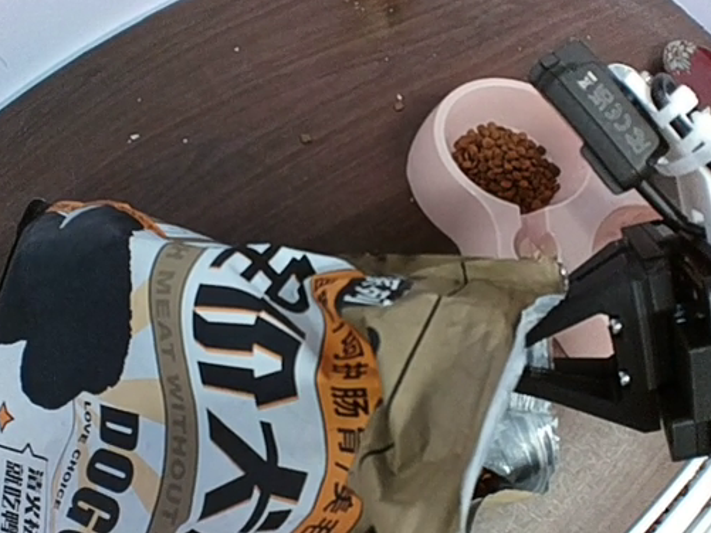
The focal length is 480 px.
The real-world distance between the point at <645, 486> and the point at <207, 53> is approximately 570 millimetres.
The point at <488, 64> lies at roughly 452 millimetres from the camera.
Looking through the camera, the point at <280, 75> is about 439 millimetres away.
